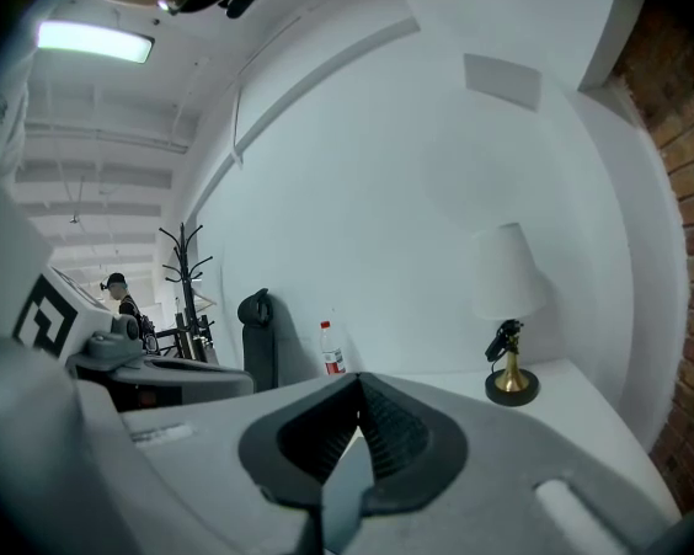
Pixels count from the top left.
The distance between the lens and the point at (236, 341) is 127.4 centimeters.
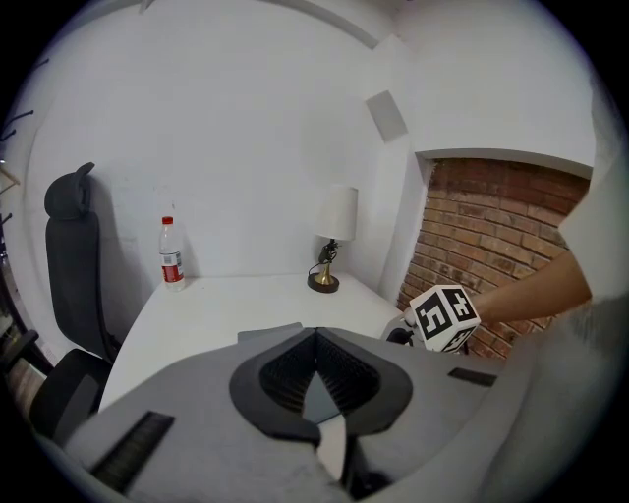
The distance between the lens and the point at (226, 285) is 47.5 centimeters.
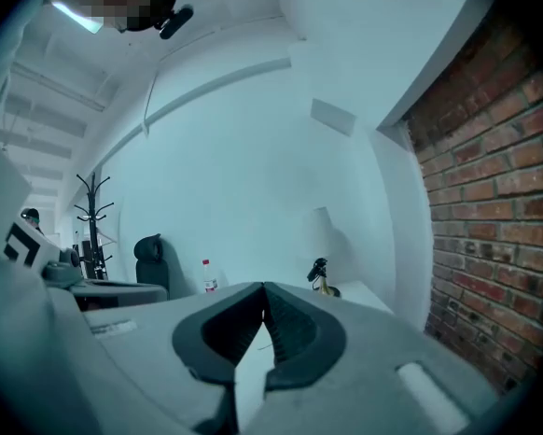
The distance between the lens and the point at (191, 235) is 78.1 centimeters.
